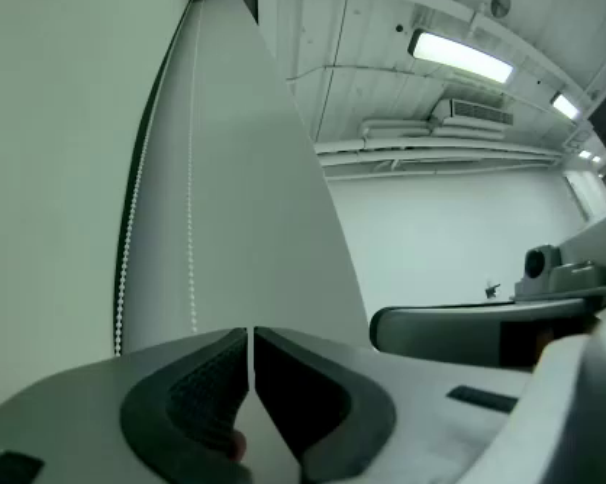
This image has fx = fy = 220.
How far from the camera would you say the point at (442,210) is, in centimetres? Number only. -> 238.7
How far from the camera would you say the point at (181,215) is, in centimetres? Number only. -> 21.2
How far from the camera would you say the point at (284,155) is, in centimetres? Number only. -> 26.3
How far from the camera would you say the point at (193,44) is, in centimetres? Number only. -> 36.1
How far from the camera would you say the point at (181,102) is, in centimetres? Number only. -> 27.8
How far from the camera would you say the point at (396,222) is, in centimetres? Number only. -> 225.7
